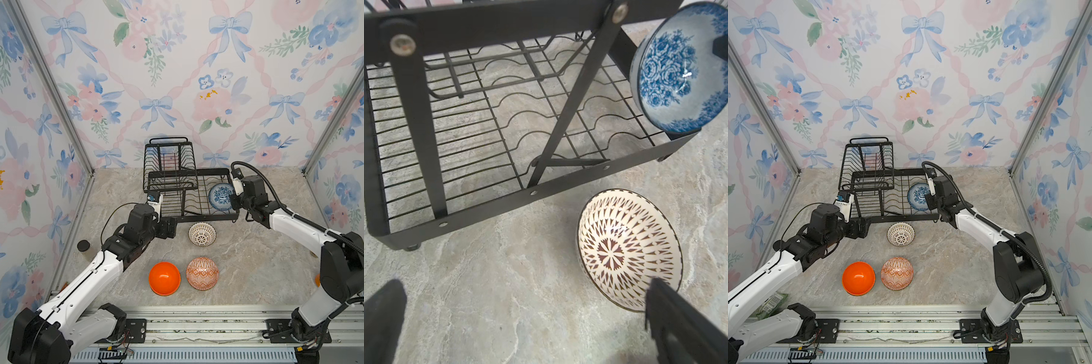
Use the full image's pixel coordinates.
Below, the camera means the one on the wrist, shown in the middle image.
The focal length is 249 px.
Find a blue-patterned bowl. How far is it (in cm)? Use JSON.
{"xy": [676, 72], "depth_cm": 29.4}
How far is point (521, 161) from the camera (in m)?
0.346
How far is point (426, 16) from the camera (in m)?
0.084
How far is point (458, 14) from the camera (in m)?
0.088
